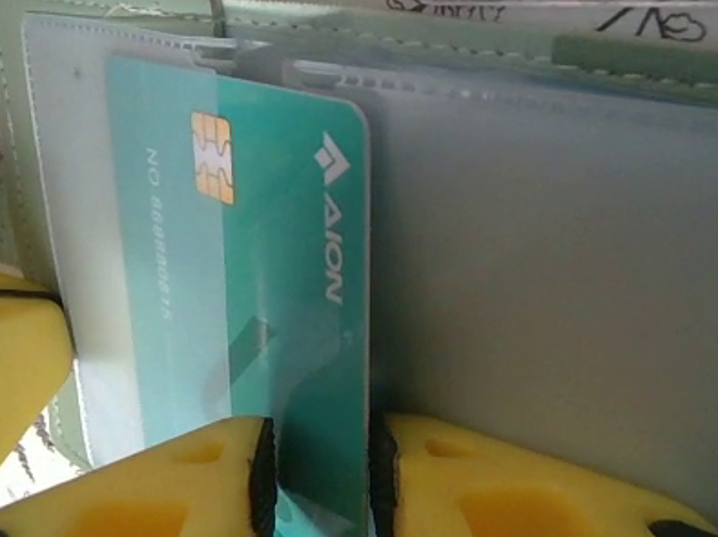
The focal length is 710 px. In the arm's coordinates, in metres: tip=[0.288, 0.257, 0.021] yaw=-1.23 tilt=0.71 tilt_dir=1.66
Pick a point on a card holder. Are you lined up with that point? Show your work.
Card holder: at (633, 281)
Spot straight below the gripper: (326, 446)
Error right in the image ≈ 0.034 m
Error up in the image ≈ 0.031 m
Image right, in the arm's axes = (cos(yaw), sin(yaw)) = (cos(-1.23), sin(-1.23)) = (0.334, -0.942)
Image up, in the arm's axes = (-sin(yaw), cos(yaw)) = (0.942, 0.334)
Move = error right · image right + error up · image up = 0.034 · (0.334, -0.942) + 0.031 · (0.942, 0.334) = (0.041, -0.022) m
New position = tip + move = (0.288, 0.257) + (0.041, -0.022) = (0.329, 0.235) m
Distance to move = √(0.041² + (-0.022)²) = 0.047 m
Lined up (within 0.02 m)? 0.047 ≥ 0.02, so no
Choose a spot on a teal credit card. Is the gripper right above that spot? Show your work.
Teal credit card: at (241, 175)
Spot straight below the gripper: (326, 446)
Error right in the image ≈ -0.014 m
Error up in the image ≈ 0.035 m
Image right, in the arm's axes = (cos(yaw), sin(yaw)) = (cos(-1.23), sin(-1.23)) = (0.334, -0.942)
Image up, in the arm's axes = (-sin(yaw), cos(yaw)) = (0.942, 0.334)
Move = error right · image right + error up · image up = -0.014 · (0.334, -0.942) + 0.035 · (0.942, 0.334) = (0.028, 0.025) m
New position = tip + move = (0.288, 0.257) + (0.028, 0.025) = (0.316, 0.282) m
Distance to move = √(0.028² + 0.025²) = 0.038 m
Lined up (within 0.02 m)? 0.038 ≥ 0.02, so no
